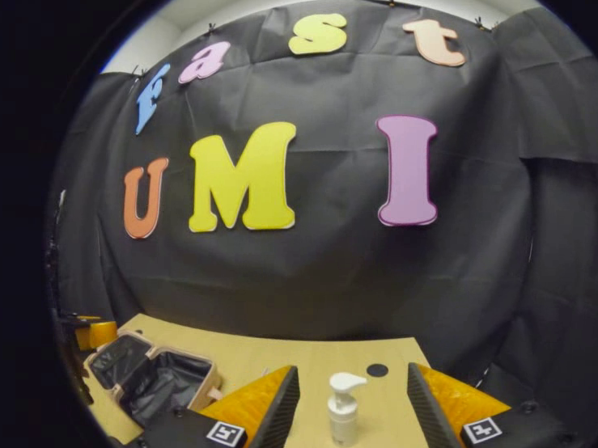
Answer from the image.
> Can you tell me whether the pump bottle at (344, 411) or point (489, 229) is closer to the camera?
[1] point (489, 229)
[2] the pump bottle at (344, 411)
2
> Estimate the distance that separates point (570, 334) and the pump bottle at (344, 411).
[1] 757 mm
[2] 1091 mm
1
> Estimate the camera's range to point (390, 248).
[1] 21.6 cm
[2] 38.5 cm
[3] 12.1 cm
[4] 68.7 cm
4
